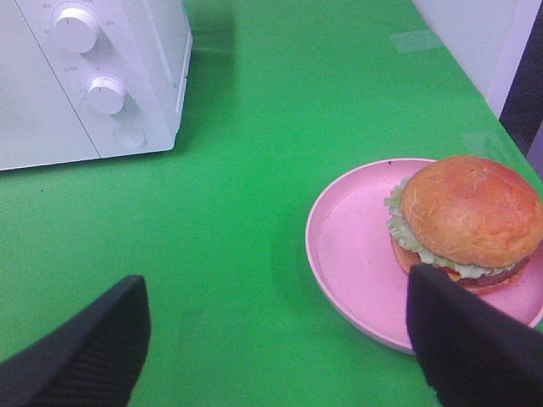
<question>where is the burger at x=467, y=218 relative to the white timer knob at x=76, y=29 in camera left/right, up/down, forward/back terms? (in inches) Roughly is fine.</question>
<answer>right 12 inches, down 6 inches and back 3 inches</answer>
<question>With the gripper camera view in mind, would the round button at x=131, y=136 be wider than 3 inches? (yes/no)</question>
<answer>no</answer>
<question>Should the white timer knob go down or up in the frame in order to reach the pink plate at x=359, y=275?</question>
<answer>down</answer>
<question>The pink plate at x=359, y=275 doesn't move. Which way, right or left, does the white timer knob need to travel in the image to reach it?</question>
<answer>right</answer>
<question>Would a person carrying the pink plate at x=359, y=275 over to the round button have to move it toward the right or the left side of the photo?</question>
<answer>left</answer>
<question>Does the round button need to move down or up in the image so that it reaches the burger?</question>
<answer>down</answer>
